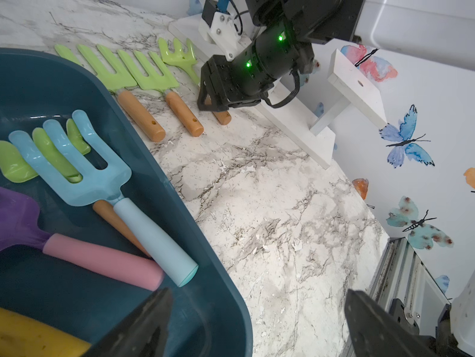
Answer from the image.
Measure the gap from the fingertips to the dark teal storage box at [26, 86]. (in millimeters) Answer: 294
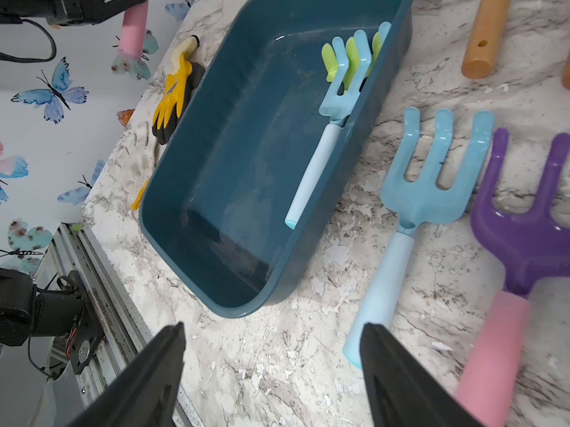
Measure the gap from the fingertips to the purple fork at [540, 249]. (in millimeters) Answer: 195
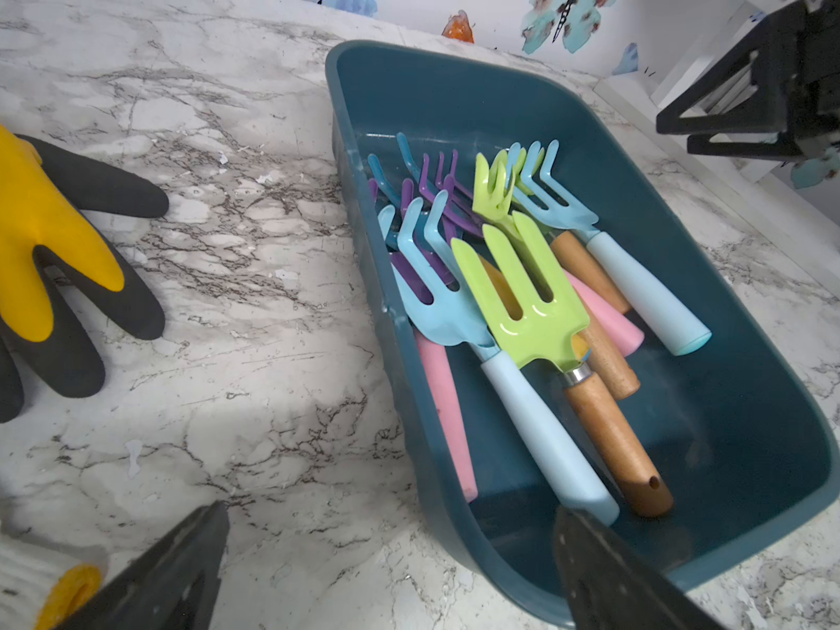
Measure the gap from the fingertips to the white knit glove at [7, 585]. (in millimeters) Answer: 146
